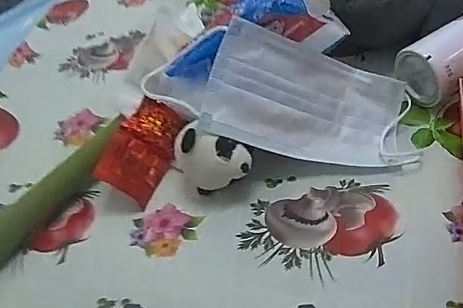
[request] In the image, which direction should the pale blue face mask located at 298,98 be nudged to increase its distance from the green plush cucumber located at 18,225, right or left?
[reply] Right
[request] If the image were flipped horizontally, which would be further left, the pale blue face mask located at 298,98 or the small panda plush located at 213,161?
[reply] The pale blue face mask
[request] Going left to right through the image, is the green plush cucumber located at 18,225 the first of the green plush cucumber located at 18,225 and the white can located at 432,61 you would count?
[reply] Yes
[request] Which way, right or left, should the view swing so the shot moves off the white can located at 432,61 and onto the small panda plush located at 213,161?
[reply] Left
